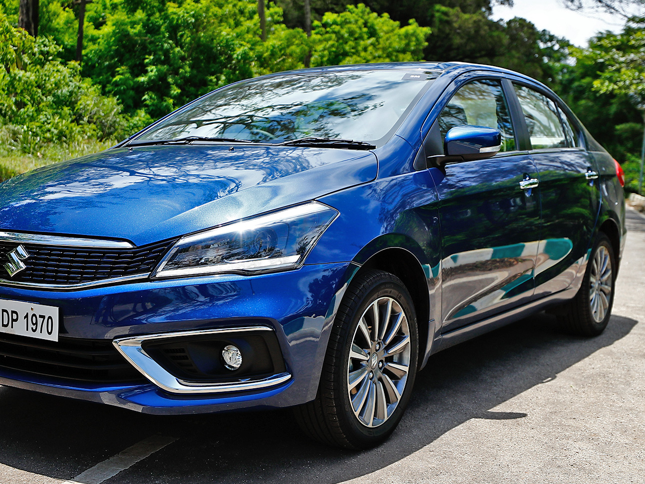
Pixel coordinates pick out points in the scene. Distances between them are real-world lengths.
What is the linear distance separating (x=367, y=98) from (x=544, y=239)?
55.1 inches

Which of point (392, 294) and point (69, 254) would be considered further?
point (392, 294)

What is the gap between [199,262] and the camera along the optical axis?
2875 mm

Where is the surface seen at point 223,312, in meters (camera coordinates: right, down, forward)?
(-0.34, 0.24, 2.84)

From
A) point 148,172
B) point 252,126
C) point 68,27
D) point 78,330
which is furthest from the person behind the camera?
point 68,27

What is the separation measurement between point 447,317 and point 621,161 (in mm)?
58452

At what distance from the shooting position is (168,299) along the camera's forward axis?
2.81 m

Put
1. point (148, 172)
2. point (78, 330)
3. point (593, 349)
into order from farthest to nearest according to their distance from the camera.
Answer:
1. point (593, 349)
2. point (148, 172)
3. point (78, 330)

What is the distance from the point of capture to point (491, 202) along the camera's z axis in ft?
13.7

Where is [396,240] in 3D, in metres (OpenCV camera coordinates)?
(0.30, -0.01, 3.40)

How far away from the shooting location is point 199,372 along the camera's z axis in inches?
115

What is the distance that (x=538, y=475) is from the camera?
3.22m

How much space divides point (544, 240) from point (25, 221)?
291cm

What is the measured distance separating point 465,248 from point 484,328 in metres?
0.61

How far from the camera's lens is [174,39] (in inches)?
732

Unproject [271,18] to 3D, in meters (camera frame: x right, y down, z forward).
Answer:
(-1.77, -7.66, 28.33)

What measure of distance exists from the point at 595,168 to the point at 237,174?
10.4 ft

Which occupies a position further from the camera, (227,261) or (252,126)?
(252,126)

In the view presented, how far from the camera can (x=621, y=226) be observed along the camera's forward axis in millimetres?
6101

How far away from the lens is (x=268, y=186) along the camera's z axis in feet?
10.3

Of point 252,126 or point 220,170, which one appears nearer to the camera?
point 220,170

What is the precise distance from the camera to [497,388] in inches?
175

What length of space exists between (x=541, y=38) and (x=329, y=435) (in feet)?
167
